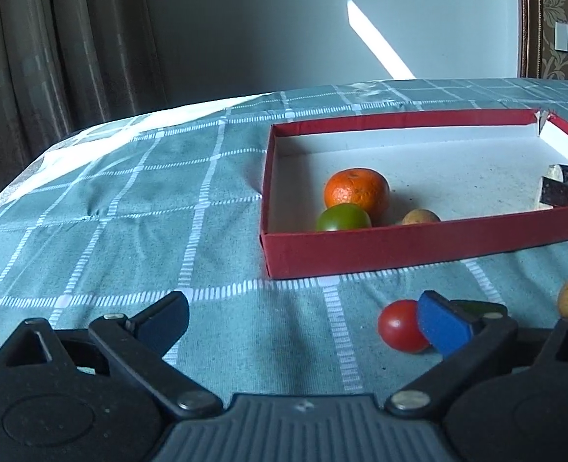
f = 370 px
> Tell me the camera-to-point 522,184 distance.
27.0 cm
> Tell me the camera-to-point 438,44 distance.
95.6 cm
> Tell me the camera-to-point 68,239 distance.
27.7 cm
